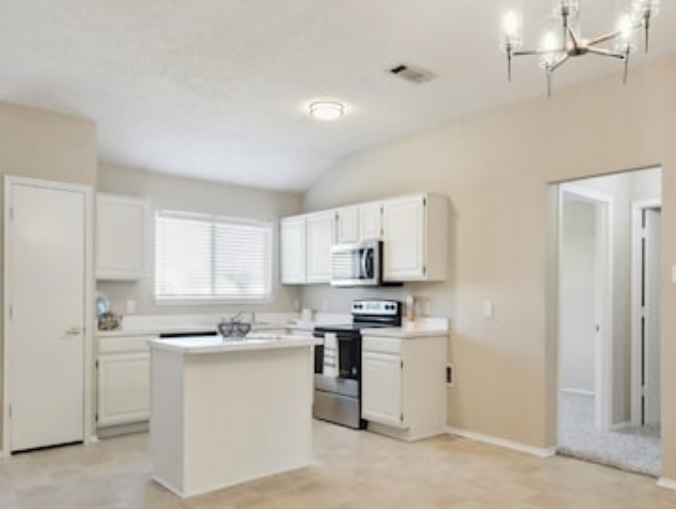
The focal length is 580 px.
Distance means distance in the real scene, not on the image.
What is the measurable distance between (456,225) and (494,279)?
0.64 m

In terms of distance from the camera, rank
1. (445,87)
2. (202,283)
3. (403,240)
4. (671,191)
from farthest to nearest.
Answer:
(202,283) → (403,240) → (445,87) → (671,191)

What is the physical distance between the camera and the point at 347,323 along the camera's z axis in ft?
20.3

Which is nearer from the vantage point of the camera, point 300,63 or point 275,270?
point 300,63

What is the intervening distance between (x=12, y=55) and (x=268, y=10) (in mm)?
1740

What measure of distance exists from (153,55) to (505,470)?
361 centimetres

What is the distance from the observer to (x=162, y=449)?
3746 mm

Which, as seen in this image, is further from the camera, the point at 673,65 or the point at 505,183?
the point at 505,183

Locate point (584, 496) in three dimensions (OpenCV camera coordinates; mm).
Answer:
(1503, 1473, 3375)

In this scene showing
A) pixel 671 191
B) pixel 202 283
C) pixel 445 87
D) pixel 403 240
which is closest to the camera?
pixel 671 191

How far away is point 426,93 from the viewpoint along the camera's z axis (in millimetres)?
4520

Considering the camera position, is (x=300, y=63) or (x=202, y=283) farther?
(x=202, y=283)

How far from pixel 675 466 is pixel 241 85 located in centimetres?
392

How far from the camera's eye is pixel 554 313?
175 inches

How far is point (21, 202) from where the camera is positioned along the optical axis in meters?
4.67

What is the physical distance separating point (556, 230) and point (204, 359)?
282 cm

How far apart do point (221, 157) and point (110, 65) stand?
6.83 ft

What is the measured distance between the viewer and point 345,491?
139 inches

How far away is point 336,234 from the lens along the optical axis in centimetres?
604

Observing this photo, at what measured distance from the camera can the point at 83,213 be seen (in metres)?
4.96

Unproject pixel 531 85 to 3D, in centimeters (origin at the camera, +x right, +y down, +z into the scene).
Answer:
(144, -123, 434)

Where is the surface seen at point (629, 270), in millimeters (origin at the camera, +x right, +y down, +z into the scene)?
(2751, 156, 5353)

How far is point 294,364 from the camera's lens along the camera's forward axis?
13.1 ft
